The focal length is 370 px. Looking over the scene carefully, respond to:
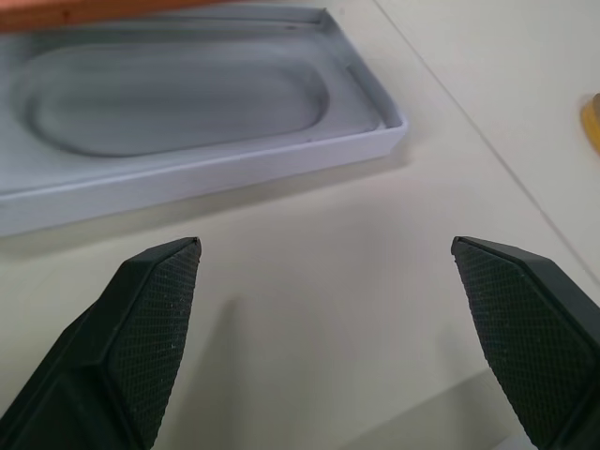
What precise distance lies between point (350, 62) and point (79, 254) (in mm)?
184

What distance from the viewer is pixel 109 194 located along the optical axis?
0.135m

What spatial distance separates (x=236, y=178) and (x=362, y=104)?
99mm

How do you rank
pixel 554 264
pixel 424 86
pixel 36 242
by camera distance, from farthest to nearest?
pixel 424 86 → pixel 36 242 → pixel 554 264

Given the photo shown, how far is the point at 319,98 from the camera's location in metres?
0.208

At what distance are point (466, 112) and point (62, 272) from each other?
0.250m

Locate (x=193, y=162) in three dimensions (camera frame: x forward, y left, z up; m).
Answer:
(0.154, 0.042, 0.026)

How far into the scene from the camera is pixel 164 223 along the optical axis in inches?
5.55

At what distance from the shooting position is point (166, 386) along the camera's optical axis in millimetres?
75

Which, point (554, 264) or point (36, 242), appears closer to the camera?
point (554, 264)

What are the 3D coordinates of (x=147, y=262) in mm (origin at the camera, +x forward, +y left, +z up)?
(75, 30, -8)

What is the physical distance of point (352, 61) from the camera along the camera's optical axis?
0.737 ft

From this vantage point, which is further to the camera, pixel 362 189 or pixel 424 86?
pixel 424 86

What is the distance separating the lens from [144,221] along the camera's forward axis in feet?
0.455

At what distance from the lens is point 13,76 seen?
151 mm

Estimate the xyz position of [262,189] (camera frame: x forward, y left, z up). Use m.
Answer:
(0.163, 0.015, 0.015)

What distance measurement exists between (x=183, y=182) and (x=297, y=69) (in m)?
0.112

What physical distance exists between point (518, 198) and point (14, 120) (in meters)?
0.255

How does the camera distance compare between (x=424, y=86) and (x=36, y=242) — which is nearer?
(x=36, y=242)

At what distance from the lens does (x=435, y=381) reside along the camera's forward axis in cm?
12.9

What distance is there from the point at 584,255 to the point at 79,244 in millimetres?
255

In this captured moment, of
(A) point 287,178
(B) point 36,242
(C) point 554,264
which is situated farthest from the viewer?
(A) point 287,178

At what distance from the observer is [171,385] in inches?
3.08
